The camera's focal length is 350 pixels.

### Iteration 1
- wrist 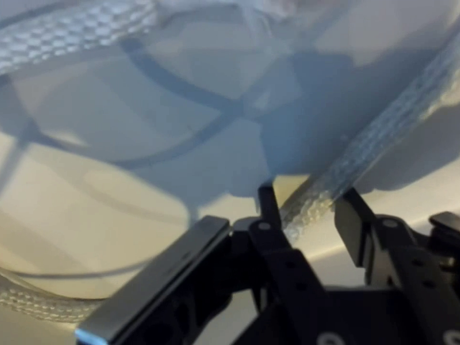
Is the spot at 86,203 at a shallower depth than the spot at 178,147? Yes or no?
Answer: no
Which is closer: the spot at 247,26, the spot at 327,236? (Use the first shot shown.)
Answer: the spot at 247,26

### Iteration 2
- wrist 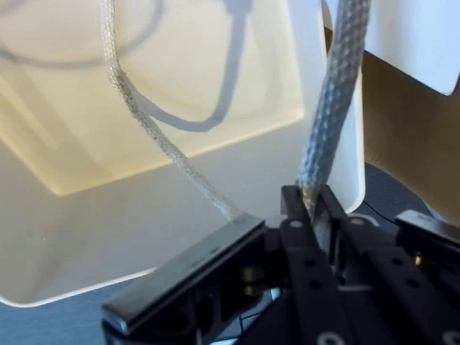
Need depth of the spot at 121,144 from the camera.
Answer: 0.443 m
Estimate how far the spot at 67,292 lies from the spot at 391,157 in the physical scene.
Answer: 0.371 m

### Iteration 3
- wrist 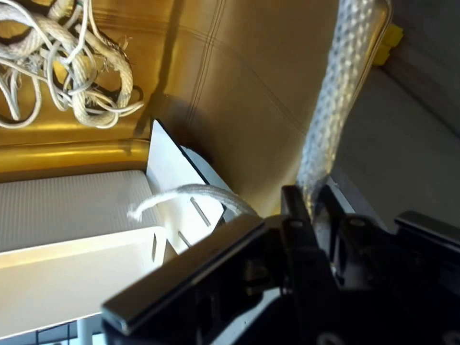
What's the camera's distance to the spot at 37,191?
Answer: 0.637 m
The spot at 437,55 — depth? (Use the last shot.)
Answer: 0.970 m
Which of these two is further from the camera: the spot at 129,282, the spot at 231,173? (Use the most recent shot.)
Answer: the spot at 129,282
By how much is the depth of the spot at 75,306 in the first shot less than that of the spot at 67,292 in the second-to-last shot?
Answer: 0.136 m
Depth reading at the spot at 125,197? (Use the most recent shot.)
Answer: 0.669 m
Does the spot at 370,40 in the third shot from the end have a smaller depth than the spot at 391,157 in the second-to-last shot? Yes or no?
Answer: yes
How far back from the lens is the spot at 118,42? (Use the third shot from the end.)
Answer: 0.124 m
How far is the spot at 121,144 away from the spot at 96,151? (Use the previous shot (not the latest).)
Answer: 0.032 m
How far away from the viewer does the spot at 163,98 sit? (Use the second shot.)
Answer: 0.404 m
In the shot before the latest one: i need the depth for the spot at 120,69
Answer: 0.369 m
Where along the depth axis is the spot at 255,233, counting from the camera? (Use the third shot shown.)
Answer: 0.121 m
